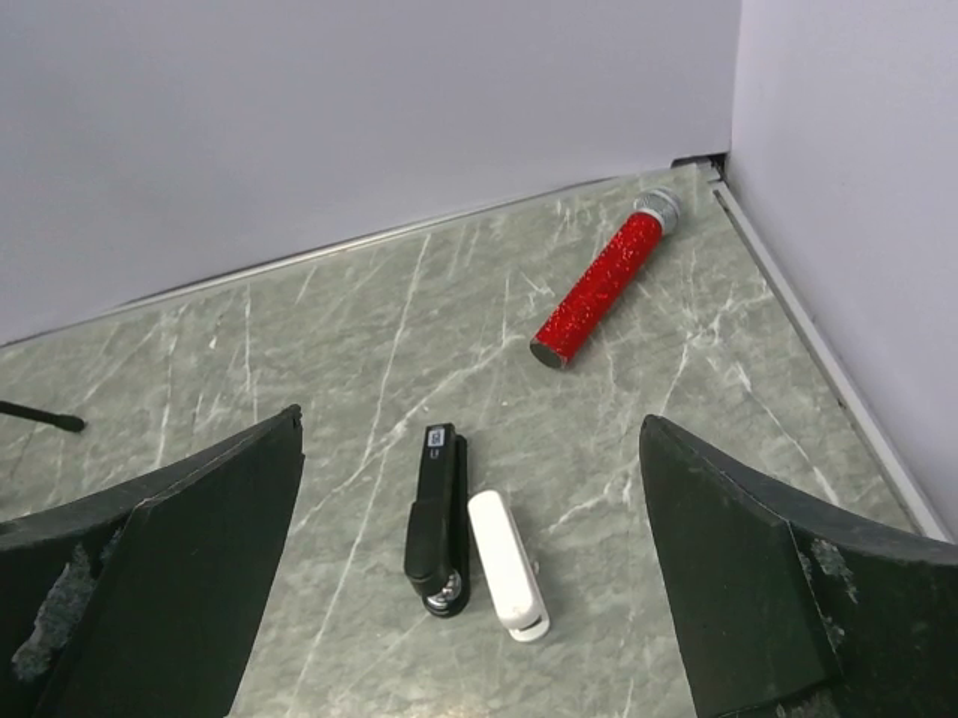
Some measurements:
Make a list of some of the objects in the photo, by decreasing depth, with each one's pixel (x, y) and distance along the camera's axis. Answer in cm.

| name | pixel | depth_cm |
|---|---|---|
| red glitter microphone | [656, 214] | 58.8 |
| white plastic device | [515, 593] | 38.9 |

